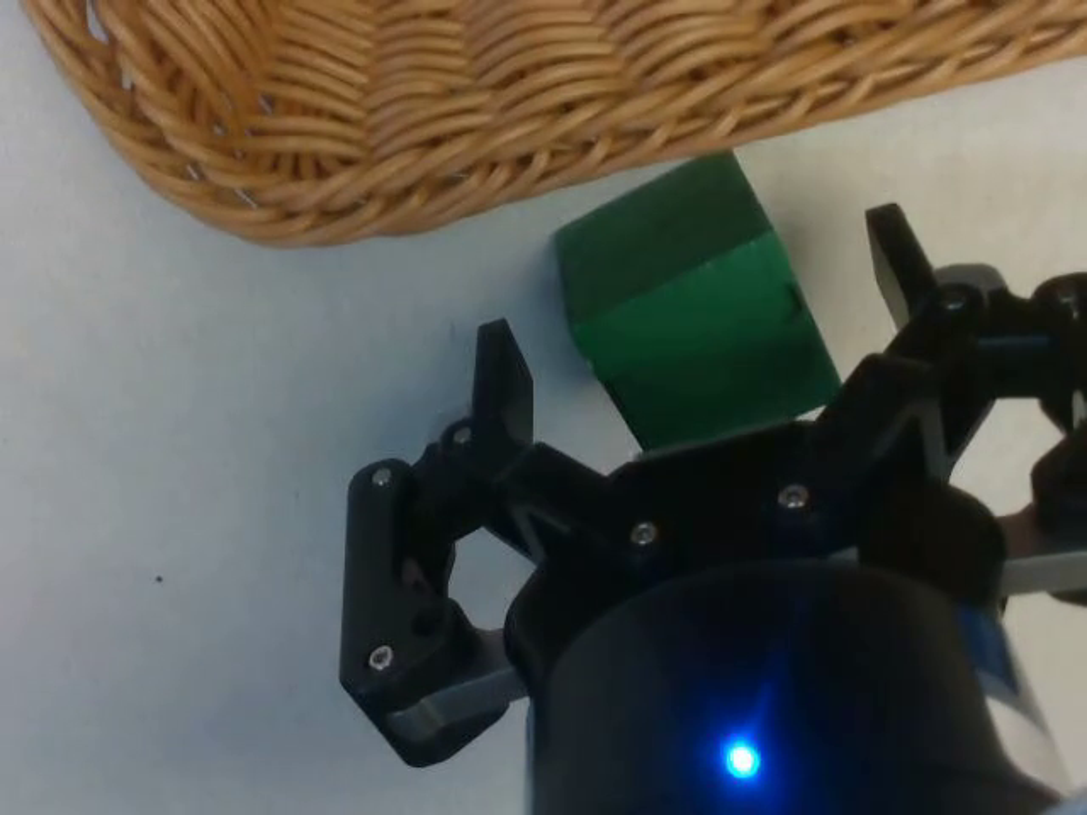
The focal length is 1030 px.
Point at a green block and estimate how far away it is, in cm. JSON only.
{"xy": [697, 325], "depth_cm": 22.4}
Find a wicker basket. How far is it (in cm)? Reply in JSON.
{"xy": [425, 153], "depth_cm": 18.4}
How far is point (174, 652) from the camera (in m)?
0.352
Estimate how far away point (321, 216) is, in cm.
18.8
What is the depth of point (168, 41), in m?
0.176
